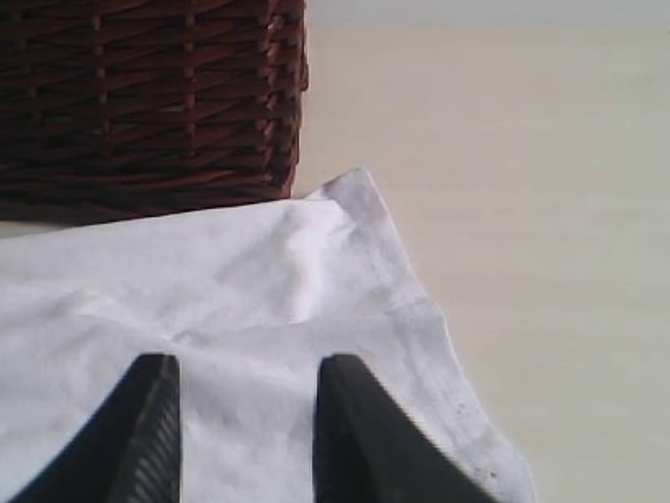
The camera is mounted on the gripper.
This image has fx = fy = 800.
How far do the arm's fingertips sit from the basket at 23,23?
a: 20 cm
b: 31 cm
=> b
